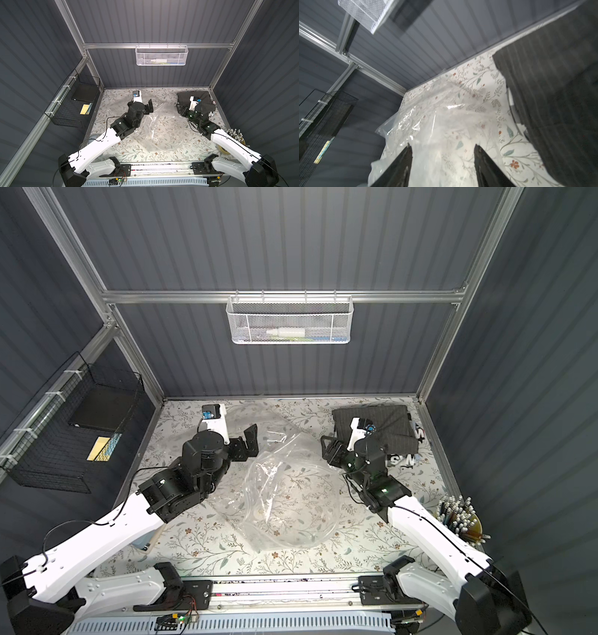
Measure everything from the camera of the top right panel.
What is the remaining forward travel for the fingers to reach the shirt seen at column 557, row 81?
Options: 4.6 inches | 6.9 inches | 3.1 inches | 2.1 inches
3.1 inches
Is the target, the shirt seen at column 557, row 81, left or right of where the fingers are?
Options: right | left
right
